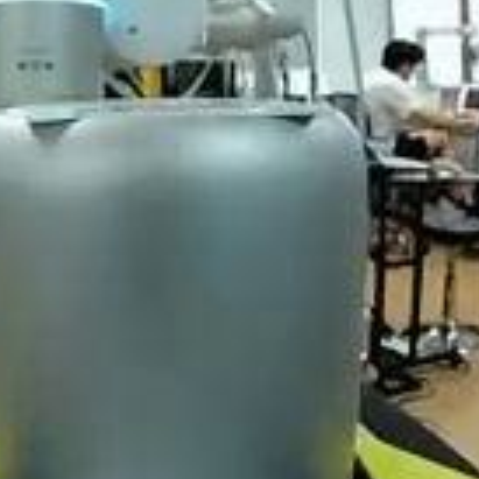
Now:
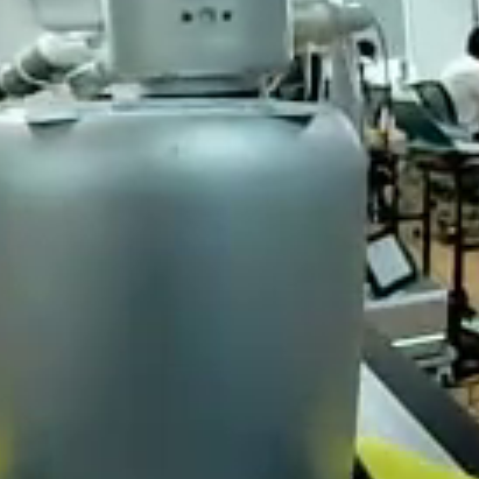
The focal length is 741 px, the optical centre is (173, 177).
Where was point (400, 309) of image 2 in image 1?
hidden
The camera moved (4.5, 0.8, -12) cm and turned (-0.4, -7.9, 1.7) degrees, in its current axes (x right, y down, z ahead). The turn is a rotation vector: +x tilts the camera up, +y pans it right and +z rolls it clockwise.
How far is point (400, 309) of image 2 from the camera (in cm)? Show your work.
Same point in image 1: hidden, so can't triangulate
Depth: about 214.3 cm
